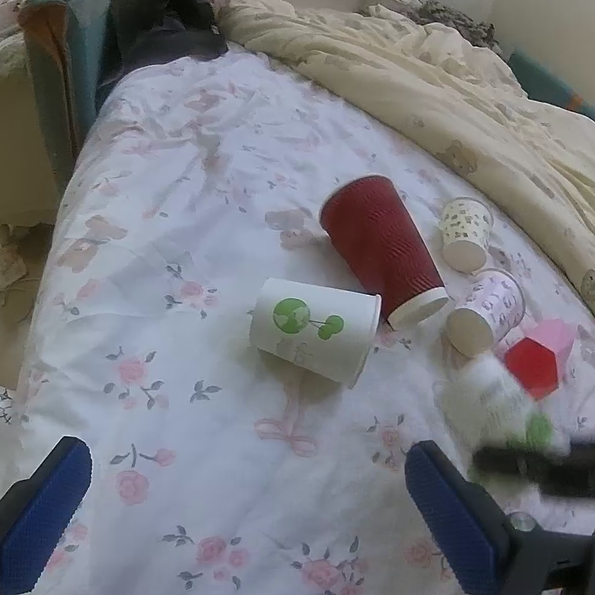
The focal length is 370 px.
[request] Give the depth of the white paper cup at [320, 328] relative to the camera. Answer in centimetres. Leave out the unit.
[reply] 24
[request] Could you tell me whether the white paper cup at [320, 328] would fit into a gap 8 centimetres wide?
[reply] Yep.
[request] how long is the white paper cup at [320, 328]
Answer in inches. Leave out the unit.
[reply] 3
